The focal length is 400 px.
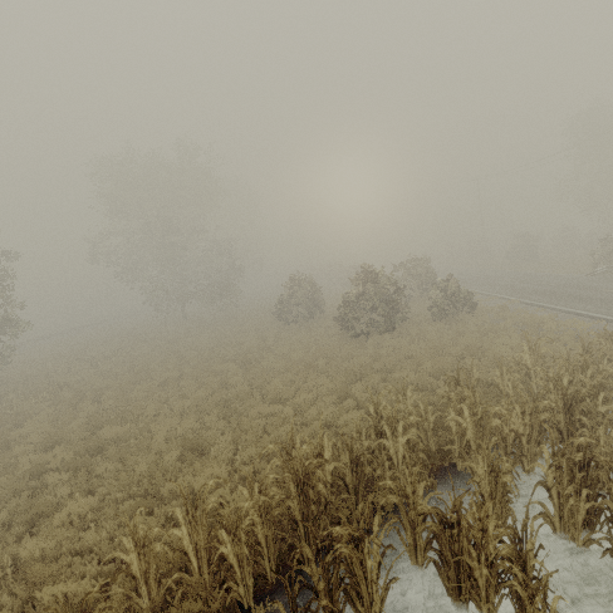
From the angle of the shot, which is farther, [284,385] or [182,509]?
[284,385]

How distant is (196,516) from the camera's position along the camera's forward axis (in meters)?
6.17

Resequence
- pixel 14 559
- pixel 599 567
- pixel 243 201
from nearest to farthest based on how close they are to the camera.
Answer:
pixel 599 567
pixel 14 559
pixel 243 201

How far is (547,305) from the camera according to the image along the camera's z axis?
20346 mm

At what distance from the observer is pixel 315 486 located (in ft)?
22.3

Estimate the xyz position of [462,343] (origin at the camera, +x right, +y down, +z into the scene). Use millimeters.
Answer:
(6374, 1474, 16002)

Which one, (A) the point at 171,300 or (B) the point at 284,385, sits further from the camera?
(A) the point at 171,300

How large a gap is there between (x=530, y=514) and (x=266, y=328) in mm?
23921

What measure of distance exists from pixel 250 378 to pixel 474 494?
38.6ft

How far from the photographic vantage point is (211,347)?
25162 millimetres

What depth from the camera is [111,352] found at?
30316 mm

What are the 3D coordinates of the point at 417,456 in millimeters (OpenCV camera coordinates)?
(2127, 2815, 7685)

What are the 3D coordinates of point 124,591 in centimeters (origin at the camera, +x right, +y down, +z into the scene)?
(-254, 400, 622)

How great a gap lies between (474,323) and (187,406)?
13.6 metres

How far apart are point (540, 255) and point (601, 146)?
13.9 metres

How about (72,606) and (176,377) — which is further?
(176,377)

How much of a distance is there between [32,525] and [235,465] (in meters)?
4.55

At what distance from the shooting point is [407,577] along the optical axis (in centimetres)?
637

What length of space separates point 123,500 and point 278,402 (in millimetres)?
5566

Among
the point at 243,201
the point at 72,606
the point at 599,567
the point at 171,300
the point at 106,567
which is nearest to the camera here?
the point at 599,567

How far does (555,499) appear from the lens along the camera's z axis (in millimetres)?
6284

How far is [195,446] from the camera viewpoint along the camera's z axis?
36.4 ft
